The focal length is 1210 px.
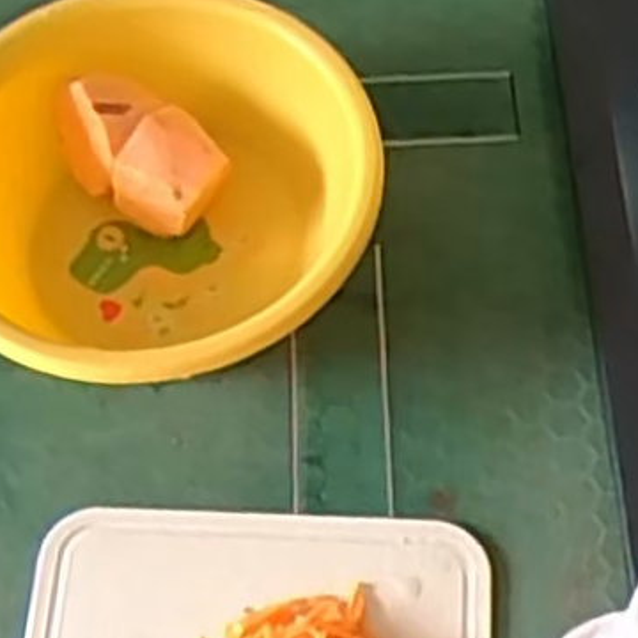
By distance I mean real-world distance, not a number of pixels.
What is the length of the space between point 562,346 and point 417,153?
139 millimetres

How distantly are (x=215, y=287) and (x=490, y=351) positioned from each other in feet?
0.491

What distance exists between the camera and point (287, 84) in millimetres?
645

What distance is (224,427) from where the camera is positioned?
2.001 feet

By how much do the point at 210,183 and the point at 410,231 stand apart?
0.109 meters

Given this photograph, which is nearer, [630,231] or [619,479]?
[619,479]

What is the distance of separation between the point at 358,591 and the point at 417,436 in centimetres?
9.0

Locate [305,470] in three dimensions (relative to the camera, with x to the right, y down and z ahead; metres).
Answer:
(-0.007, 0.076, 0.598)

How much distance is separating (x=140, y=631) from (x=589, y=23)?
44.2 cm

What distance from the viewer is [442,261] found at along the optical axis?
647mm

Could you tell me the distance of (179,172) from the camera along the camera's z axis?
62.7cm

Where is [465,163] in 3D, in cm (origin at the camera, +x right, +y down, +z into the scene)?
(8.2, -8.6, 68.0)

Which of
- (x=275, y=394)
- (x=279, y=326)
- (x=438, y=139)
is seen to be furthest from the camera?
(x=438, y=139)

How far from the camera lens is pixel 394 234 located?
0.648 meters

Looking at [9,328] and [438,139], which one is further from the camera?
[438,139]

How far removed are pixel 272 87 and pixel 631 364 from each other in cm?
23.8

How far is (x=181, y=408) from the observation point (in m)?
0.615

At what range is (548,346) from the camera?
2.049ft

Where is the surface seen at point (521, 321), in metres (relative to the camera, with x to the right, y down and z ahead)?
(0.107, 0.001, 0.632)

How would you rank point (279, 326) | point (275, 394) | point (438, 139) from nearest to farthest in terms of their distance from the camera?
point (279, 326), point (275, 394), point (438, 139)

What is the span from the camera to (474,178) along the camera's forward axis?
2.219 feet

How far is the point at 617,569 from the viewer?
0.562 m

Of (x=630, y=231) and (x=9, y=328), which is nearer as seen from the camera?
(x=9, y=328)
